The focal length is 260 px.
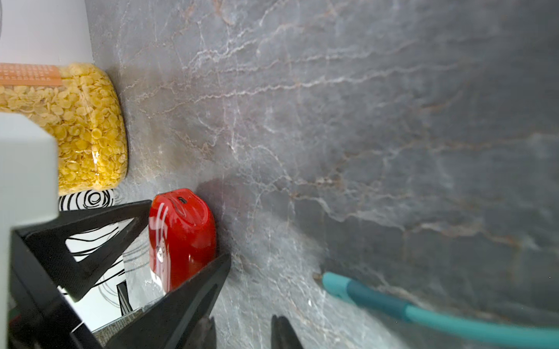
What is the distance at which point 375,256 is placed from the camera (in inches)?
3.68

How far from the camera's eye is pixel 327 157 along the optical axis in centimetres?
9.9

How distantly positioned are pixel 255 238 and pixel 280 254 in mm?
18

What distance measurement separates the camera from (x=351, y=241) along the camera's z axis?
9.8 centimetres

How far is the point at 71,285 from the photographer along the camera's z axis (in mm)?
147

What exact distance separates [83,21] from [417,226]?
453 millimetres

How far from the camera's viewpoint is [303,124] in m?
0.103

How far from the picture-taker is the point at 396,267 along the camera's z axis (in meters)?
0.089

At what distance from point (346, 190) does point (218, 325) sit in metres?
0.153

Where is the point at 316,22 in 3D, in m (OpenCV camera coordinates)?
(0.012, -0.048, 0.092)

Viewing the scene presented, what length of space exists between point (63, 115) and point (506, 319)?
1.007 ft

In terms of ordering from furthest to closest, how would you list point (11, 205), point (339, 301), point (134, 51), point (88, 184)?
point (88, 184) → point (134, 51) → point (339, 301) → point (11, 205)

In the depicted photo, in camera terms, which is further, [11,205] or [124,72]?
[124,72]

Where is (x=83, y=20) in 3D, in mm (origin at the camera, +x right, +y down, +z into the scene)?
(-273, -201, 331)

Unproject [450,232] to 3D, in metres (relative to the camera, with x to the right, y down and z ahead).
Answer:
(0.045, 0.015, 0.078)

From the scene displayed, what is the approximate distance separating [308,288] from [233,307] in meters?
0.075

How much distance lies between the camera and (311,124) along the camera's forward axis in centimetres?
10.1

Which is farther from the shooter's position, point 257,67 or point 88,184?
point 88,184

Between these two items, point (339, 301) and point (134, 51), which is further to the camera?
point (134, 51)

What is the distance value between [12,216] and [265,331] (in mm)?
130

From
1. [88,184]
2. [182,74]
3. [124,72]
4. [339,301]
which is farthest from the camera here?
[88,184]

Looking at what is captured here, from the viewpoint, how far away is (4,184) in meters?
0.061

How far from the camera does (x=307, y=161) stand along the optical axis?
10.6cm
